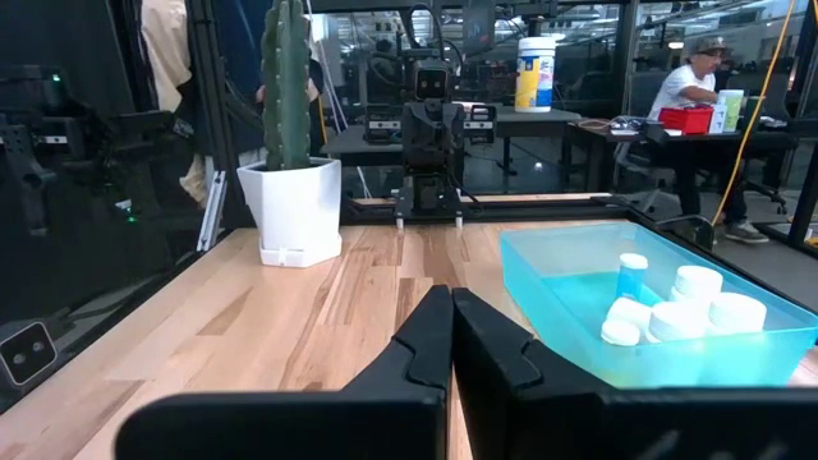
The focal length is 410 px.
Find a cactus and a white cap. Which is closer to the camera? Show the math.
Cactus: pixel (285, 50), depth ~ 54.0 cm
White cap: pixel (620, 332), depth ~ 31.9 cm
Depths: 31.9 < 54.0
Closer to the camera: white cap
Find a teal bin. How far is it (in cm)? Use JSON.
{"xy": [560, 261], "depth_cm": 55.2}
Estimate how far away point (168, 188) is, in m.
0.812
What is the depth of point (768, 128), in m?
2.424
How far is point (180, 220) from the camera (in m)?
0.752
